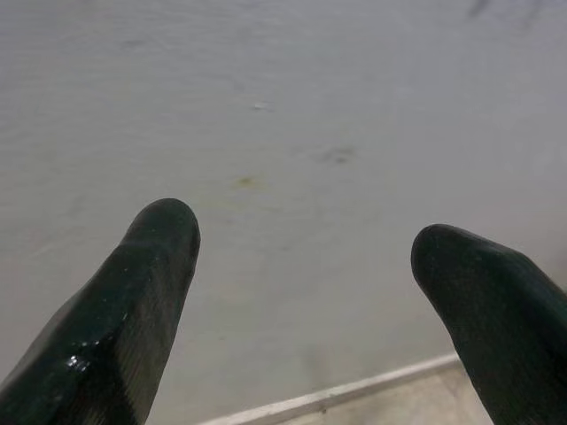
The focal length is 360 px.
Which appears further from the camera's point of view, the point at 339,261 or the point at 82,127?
the point at 339,261

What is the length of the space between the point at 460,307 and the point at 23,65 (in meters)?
0.209

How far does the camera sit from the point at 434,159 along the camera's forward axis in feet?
1.044

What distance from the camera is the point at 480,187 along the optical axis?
372 millimetres

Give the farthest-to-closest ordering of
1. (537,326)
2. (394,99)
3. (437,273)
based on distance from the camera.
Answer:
1. (394,99)
2. (437,273)
3. (537,326)

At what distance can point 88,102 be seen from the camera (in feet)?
0.631

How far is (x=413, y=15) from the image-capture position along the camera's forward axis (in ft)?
0.704

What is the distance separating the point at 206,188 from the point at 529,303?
0.223 metres

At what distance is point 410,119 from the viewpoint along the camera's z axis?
0.276m

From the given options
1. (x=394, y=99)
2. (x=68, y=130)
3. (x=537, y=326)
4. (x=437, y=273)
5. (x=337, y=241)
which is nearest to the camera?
(x=537, y=326)

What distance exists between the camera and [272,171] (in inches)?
10.57

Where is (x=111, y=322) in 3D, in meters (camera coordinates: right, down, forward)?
(-0.028, 0.018, 0.057)

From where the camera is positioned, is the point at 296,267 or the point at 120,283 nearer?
the point at 120,283

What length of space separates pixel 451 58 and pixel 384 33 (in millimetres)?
62

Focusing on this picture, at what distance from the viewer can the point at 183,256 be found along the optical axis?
87 mm

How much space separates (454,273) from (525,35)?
0.828ft

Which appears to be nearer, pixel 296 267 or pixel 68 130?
pixel 68 130

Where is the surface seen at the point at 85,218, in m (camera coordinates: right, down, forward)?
(-0.138, 0.004, 0.245)

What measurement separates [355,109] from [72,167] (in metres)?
0.187

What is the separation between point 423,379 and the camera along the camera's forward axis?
0.986m

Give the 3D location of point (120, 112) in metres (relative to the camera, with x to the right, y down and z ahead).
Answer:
(-0.094, -0.056, 0.201)

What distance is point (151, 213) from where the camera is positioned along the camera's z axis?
3.59 inches

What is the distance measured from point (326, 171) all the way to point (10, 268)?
244mm
